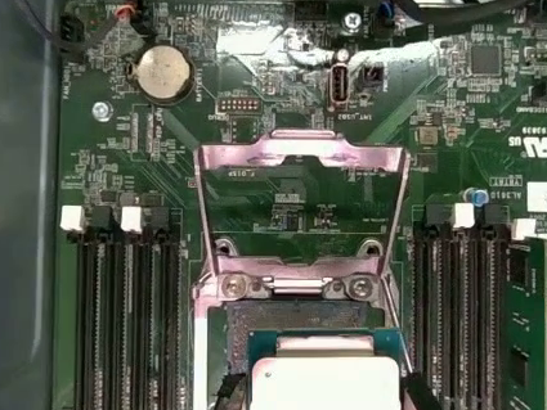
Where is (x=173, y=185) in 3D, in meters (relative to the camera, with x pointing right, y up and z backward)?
(-0.038, 0.007, -0.195)

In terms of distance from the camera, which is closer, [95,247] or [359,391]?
[359,391]

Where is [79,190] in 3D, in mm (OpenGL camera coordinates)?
(-73, 5, -195)

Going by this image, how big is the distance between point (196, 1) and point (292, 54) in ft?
0.140

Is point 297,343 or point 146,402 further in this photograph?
point 146,402

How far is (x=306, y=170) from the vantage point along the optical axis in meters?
0.193

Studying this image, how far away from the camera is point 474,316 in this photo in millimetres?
188

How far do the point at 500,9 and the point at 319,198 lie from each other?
0.324 feet

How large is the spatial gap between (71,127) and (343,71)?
0.104 meters

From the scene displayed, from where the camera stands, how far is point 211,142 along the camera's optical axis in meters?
0.195

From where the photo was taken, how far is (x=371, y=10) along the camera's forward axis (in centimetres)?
19.2

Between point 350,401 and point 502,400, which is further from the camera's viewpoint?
point 502,400

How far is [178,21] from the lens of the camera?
0.639ft

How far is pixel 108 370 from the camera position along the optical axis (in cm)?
19.3

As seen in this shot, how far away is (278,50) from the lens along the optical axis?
7.63 inches

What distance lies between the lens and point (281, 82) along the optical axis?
19.4 centimetres

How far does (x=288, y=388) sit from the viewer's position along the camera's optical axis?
0.487 ft

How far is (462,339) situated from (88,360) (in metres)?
0.139

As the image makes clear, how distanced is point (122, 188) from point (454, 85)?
133 mm

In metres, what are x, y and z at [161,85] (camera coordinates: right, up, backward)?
(-0.041, 0.044, -0.189)

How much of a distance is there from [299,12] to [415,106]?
0.187 ft
